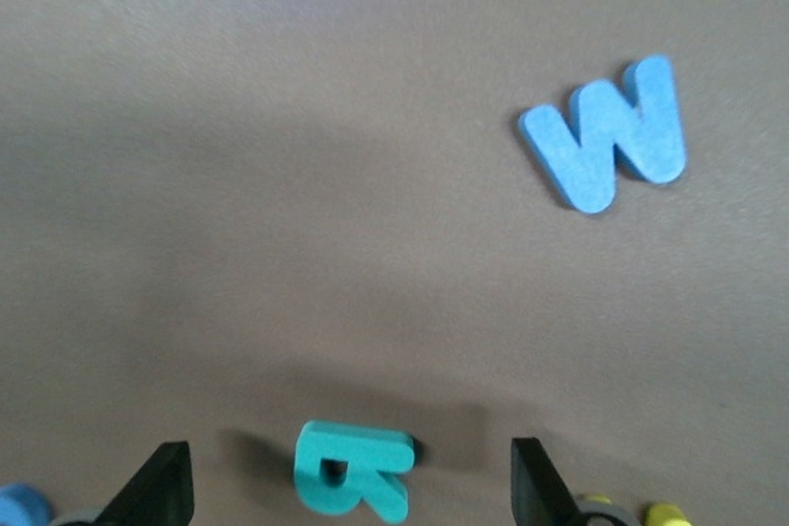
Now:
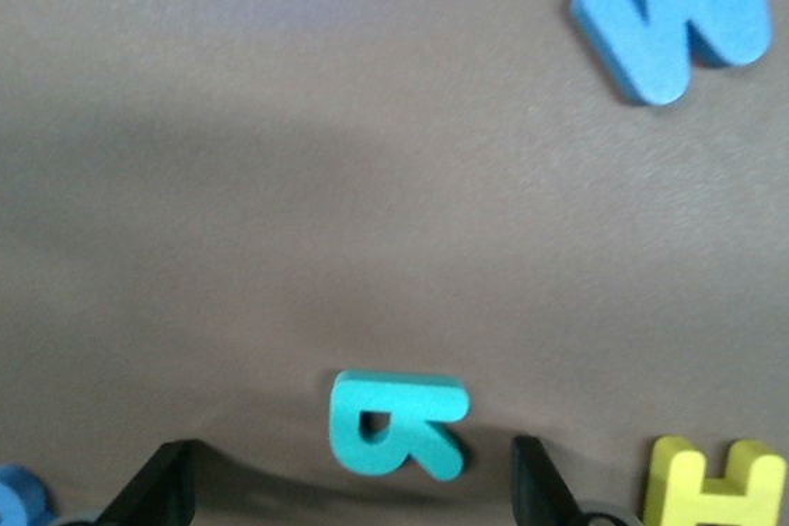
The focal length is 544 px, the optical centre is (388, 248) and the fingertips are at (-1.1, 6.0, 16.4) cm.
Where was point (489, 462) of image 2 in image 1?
[433, 508]
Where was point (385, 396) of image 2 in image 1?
[343, 446]
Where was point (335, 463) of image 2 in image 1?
[298, 502]
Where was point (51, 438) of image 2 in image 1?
[54, 459]
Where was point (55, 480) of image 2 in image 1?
[57, 499]
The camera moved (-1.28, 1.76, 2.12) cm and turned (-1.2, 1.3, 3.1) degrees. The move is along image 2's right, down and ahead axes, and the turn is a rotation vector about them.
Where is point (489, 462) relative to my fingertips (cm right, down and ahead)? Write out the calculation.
Same point in image 1: (433, 508)
Lens distortion: small
Corrected for the turn = (433, 508) rotated by (1.2, -1.3, -3.1) degrees = (434, 491)
Shift in x = 434 - 489 = -55 px
Pixels from centre = 434 - 388 = 46 px
Depth = (focal length · move right - pixels from centre · move ahead) / shift = (544 · (-1.28) - 46 · 2.12) / (-55) = (-696.32 - 97.52) / (-55) = -793.84 / (-55) = 14.4 cm
Right of the camera = (x - centre x) · depth / focal length = (489 - 388) · 14.4 / 544 = 2.7 cm
Down from the camera = (y - centre y) · depth / focal length = (462 - 248) · 14.4 / 544 = 5.7 cm
From the fingertips = (right, down, depth) - fingertips = (2.7, 5.7, 14.4) - (-1.1, 6.0, 16.4) = (3.8, -0.3, -2.0) cm
Would the fingertips close on that exact spot? maybe
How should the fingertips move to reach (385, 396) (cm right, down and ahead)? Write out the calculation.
Same point in image 1: (343, 446)
Lens distortion: small
Corrected for the turn = (343, 446) rotated by (1.2, -1.3, -3.1) degrees = (341, 436)
Shift in x = 341 - 385 = -44 px
Pixels from centre = 341 - 388 = -47 px
Depth = (focal length · move right - pixels from centre · move ahead) / shift = (544 · (-1.28) - (-47) · 2.12) / (-44) = (-696.32 - (-99.64)) / (-44) = -596.68 / (-44) = 13.6 cm
Right of the camera = (x - centre x) · depth / focal length = (385 - 388) · 13.6 / 544 = -0.1 cm
Down from the camera = (y - centre y) · depth / focal length = (396 - 248) · 13.6 / 544 = 3.7 cm
From the fingertips = (right, down, depth) - fingertips = (-0.1, 3.7, 13.6) - (-1.1, 6.0, 16.4) = (1.0, -2.3, -2.8) cm
Would the fingertips close on that exact spot? no
